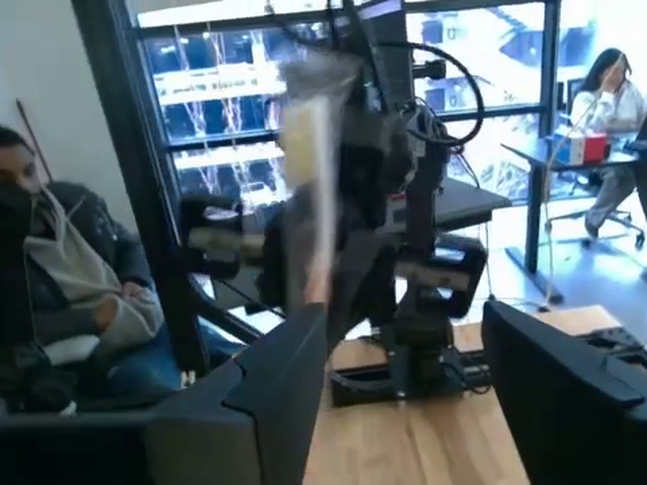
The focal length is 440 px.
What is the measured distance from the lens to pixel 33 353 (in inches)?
27.22

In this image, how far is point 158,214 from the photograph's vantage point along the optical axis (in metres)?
0.589

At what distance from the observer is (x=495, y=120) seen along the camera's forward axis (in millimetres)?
3453

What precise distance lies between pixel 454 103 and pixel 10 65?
292.2 cm

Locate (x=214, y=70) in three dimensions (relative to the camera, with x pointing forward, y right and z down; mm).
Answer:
(3382, -809, -1300)

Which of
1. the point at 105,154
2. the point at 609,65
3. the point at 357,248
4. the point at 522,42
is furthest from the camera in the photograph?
the point at 522,42

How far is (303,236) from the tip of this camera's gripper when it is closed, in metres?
0.085

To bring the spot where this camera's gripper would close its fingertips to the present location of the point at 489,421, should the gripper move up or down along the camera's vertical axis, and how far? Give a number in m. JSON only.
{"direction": "down", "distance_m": 0.251}

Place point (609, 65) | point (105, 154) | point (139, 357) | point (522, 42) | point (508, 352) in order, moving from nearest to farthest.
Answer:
point (508, 352)
point (139, 357)
point (609, 65)
point (105, 154)
point (522, 42)

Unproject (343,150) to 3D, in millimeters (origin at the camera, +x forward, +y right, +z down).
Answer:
(249, 12, -53)

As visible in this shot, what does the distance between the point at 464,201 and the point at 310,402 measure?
3.674 ft

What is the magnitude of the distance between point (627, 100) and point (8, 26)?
3.708 metres

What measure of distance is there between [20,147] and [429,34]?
296.2 centimetres

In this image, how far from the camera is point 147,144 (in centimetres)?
55.8

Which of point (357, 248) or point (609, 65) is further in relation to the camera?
point (609, 65)

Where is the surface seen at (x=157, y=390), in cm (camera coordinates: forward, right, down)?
(124.0, -45.1, 40.4)

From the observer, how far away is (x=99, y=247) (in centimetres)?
149.2

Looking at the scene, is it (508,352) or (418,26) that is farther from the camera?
(418,26)

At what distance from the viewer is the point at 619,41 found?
10.581ft

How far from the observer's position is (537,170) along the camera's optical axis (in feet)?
7.838

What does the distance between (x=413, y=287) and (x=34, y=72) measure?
3254 mm

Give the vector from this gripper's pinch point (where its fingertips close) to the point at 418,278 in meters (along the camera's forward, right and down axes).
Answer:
(0.165, 0.038, 0.004)

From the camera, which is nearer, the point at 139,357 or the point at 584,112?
the point at 139,357

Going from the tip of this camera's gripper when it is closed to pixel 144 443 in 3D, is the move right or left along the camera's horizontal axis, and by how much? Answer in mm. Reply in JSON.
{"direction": "left", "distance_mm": 37}

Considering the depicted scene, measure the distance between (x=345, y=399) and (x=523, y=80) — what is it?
3476 mm

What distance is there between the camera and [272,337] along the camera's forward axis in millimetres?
84

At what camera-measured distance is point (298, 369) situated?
79 millimetres
